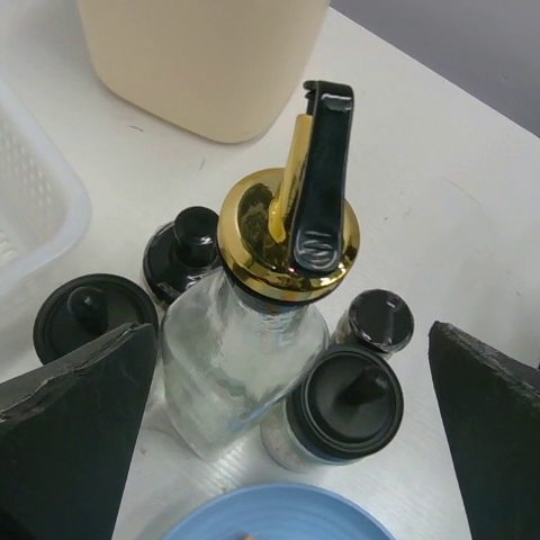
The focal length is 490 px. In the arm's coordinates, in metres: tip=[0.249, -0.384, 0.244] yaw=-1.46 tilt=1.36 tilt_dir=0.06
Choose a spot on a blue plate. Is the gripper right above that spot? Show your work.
Blue plate: at (272, 511)
Where the gripper would land: (289, 336)
Offset right in the picture ~ 0.036 m (as if seen from straight overhead; perspective puts the point's pixel left of the landing spot)
Offset up in the picture ~ -0.041 m
Picture right, in the arm's axes = (cos(yaw), sin(yaw)) = (cos(-1.46), sin(-1.46)) = (0.111, -0.994)
Picture up, in the arm's axes = (-sin(yaw), cos(yaw)) = (0.994, 0.111)
Move = offset right * picture right + offset up * picture up = 0.036 * (0.111, -0.994) + (-0.041) * (0.994, 0.111) = (-0.037, -0.040) m
New position = tip + move = (0.249, -0.384) + (-0.037, -0.040) = (0.212, -0.424) m
Distance to move = sqrt((-0.037)**2 + (-0.040)**2) = 0.054 m
Lined up (within 0.02 m)? 0.054 >= 0.02, so no
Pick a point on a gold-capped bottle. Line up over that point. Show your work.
Gold-capped bottle: at (243, 325)
Where the gripper would land: (289, 336)
Offset right in the picture ~ -0.014 m
Offset up in the picture ~ 0.003 m
Picture right, in the arm's axes = (cos(yaw), sin(yaw)) = (cos(-1.46), sin(-1.46)) = (0.111, -0.994)
Picture up, in the arm's axes = (-sin(yaw), cos(yaw)) = (0.994, 0.111)
Move = offset right * picture right + offset up * picture up = -0.014 * (0.111, -0.994) + 0.003 * (0.994, 0.111) = (0.001, 0.014) m
New position = tip + move = (0.249, -0.384) + (0.001, 0.014) = (0.250, -0.370) m
Distance to move = sqrt(0.001**2 + 0.014**2) = 0.014 m
Lined up already (within 0.02 m)? 0.014 < 0.02, so yes
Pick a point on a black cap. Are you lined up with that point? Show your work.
Black cap: at (100, 303)
Where the gripper would land: (289, 336)
Offset right in the picture ~ -0.077 m
Offset up in the picture ~ 0.051 m
Picture right, in the arm's axes = (cos(yaw), sin(yaw)) = (cos(-1.46), sin(-1.46)) = (0.111, -0.994)
Picture up, in the arm's axes = (-sin(yaw), cos(yaw)) = (0.994, 0.111)
Move = offset right * picture right + offset up * picture up = -0.077 * (0.111, -0.994) + 0.051 * (0.994, 0.111) = (0.042, 0.082) m
New position = tip + move = (0.249, -0.384) + (0.042, 0.082) = (0.291, -0.302) m
Distance to move = sqrt(0.042**2 + 0.082**2) = 0.092 m
Lined up (within 0.02 m)? 0.092 >= 0.02, so no
